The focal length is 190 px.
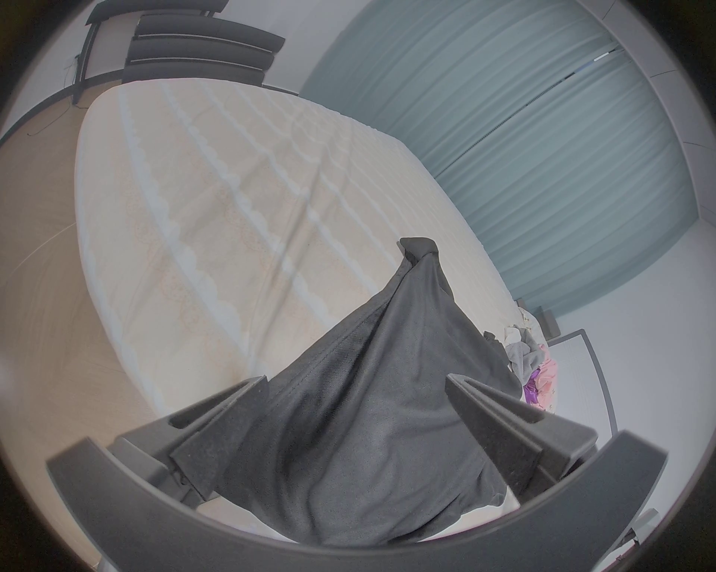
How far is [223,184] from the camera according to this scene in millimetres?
156

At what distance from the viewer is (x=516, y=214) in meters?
1.166

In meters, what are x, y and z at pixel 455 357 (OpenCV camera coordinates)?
(0.159, 0.116, 0.280)

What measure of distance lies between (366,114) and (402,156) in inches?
39.80

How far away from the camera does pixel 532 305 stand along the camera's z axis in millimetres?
1403

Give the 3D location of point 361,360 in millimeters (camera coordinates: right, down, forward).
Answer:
(3, 67, 166)

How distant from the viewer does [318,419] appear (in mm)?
122

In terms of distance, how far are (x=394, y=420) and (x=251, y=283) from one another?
0.584 feet

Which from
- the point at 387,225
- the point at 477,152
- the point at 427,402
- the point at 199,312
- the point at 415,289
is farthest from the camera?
the point at 477,152

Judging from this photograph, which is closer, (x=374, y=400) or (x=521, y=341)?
(x=374, y=400)

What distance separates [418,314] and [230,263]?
0.734 ft

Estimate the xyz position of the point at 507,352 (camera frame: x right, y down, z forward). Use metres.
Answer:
(0.477, 0.213, 0.498)

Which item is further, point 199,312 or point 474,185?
point 474,185

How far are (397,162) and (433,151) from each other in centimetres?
93.6

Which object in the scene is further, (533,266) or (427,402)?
(533,266)

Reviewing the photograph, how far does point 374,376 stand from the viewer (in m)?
0.167

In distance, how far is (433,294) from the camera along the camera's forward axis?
30.8cm

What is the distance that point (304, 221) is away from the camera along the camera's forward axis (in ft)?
0.672

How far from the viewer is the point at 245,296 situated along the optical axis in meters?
0.135

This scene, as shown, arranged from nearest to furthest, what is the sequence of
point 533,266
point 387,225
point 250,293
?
1. point 250,293
2. point 387,225
3. point 533,266

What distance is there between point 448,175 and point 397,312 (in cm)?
153.8

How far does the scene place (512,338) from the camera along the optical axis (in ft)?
1.763

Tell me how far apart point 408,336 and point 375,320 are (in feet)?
0.175
